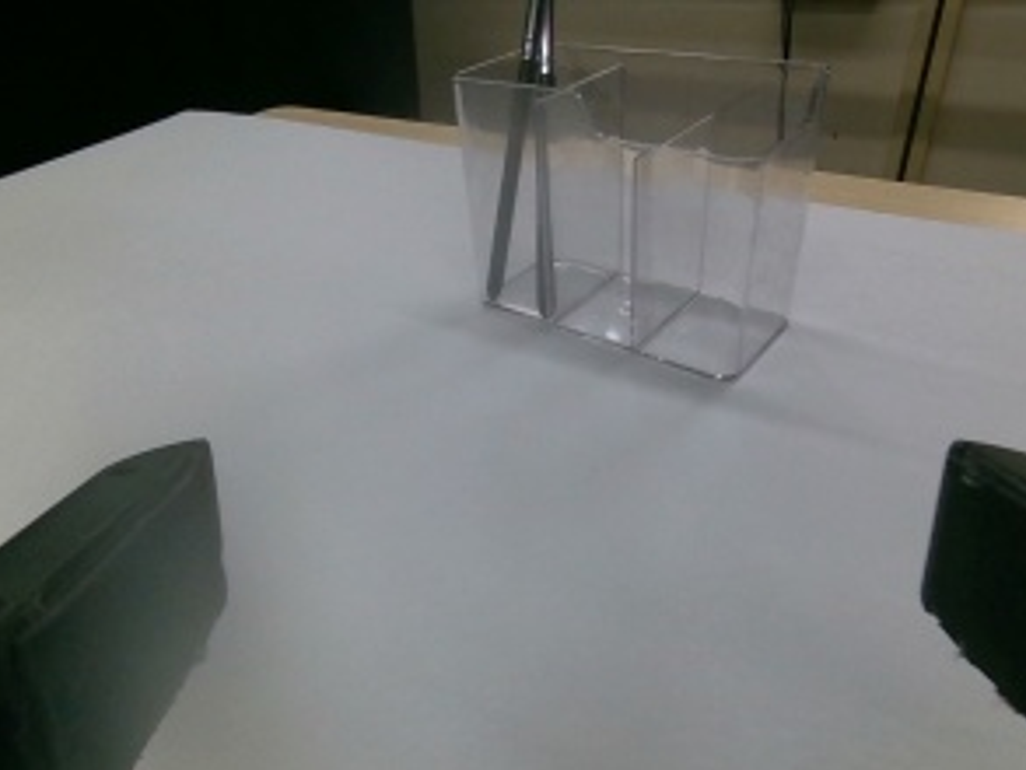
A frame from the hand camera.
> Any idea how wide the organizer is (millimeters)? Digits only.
131
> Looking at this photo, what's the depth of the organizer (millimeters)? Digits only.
273
